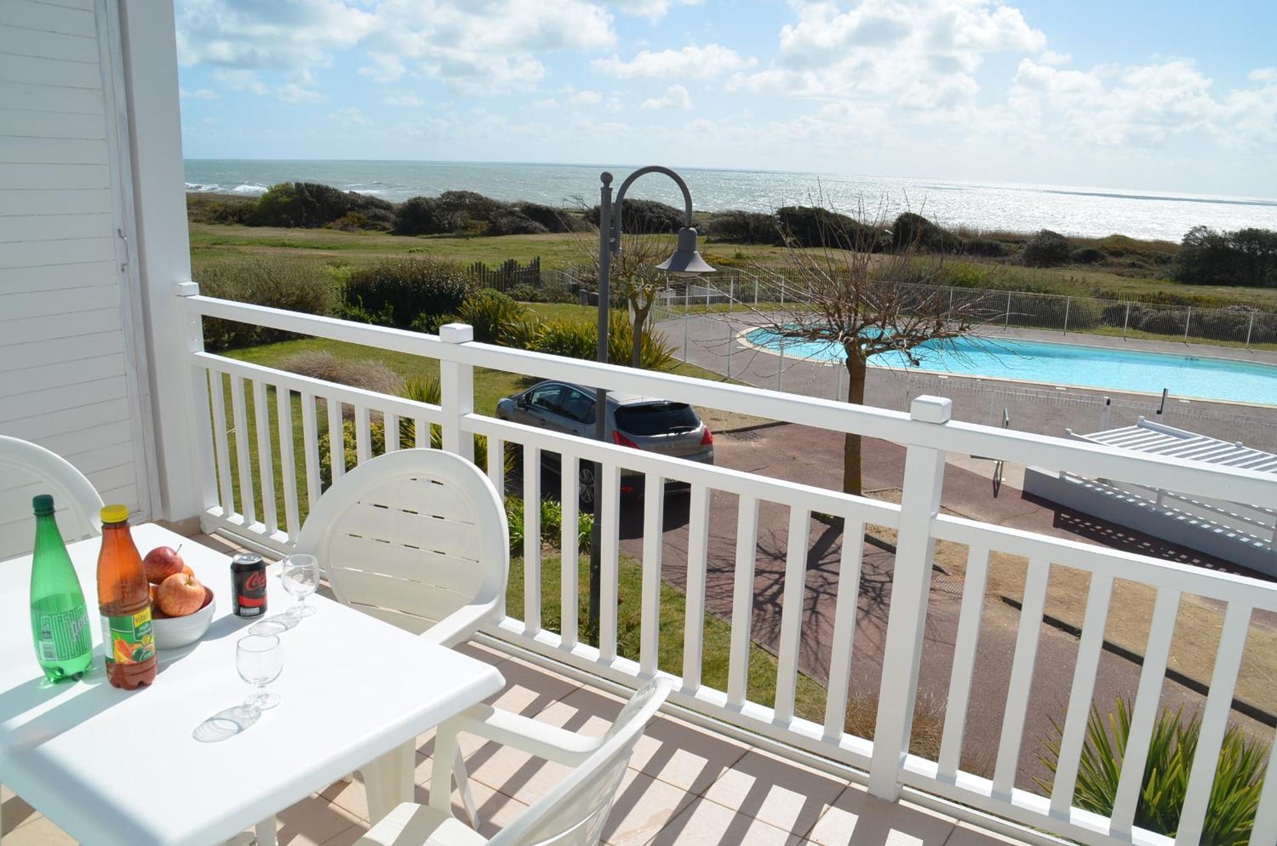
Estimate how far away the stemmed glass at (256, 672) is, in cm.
127.4
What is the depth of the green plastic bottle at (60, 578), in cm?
129.7
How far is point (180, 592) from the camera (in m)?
1.41
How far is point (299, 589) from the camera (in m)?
1.54
